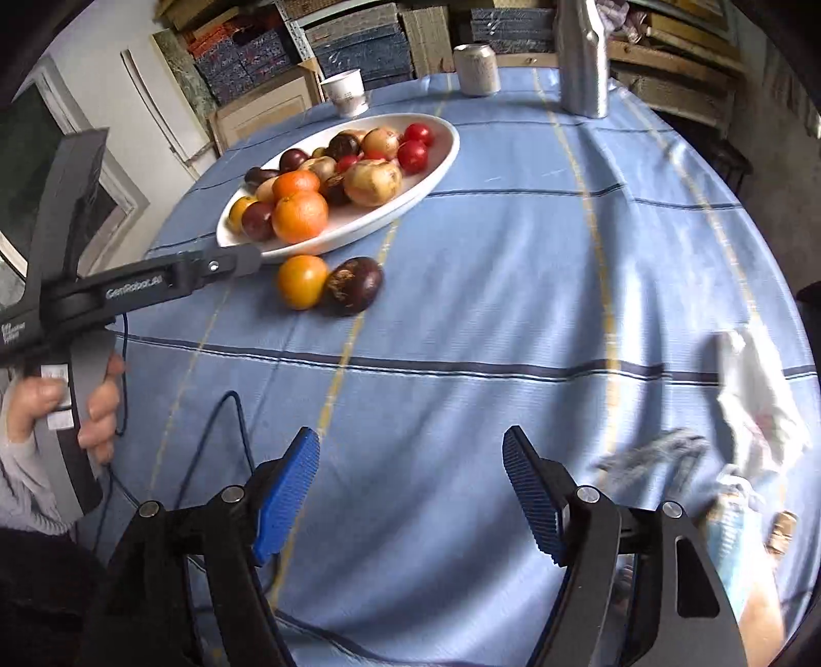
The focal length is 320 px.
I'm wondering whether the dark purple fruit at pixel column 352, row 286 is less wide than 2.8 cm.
nope

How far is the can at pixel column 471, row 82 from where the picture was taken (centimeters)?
34.9 cm

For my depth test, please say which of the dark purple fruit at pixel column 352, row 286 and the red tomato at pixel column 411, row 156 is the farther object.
the red tomato

